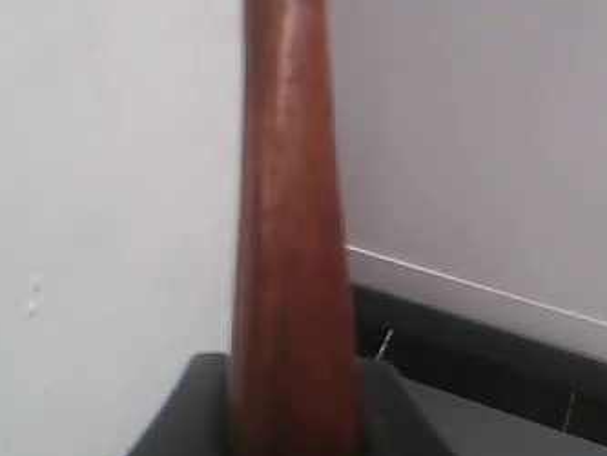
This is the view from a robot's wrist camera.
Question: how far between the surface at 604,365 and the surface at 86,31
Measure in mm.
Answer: 877 millimetres.

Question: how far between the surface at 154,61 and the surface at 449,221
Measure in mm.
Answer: 692 millimetres.

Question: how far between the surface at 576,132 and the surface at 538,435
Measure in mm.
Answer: 397 millimetres.

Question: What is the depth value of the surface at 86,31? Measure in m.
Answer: 0.328 metres.

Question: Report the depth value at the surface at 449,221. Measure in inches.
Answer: 40.3 inches.

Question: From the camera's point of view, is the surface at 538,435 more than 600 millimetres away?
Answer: Yes.

